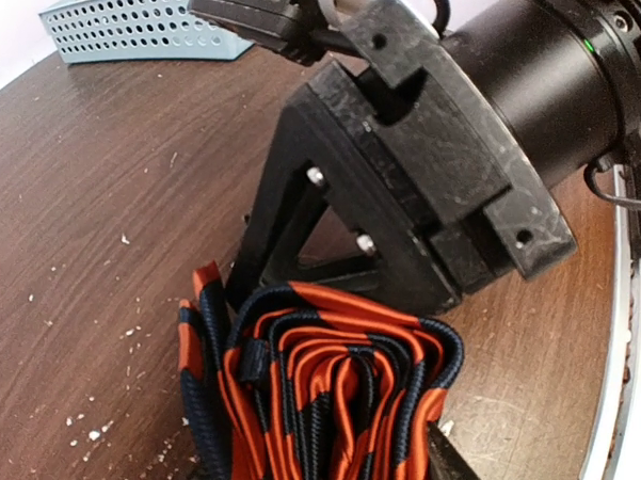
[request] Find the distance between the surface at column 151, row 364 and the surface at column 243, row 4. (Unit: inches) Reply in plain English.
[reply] I'd say 5.6 inches.
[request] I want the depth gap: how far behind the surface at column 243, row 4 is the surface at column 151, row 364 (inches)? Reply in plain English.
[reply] About 1.5 inches further away.
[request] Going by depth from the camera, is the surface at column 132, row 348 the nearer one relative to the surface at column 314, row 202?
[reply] no
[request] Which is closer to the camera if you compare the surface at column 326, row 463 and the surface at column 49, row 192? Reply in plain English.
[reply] Pretty sure it's the surface at column 326, row 463.
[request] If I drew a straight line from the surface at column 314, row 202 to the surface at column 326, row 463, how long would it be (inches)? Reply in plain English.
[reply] Around 2.9 inches, point to point.
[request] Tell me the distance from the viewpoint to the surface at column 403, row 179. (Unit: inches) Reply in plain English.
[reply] About 3.0 inches.
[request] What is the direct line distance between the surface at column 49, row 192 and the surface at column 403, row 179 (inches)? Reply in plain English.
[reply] 9.6 inches
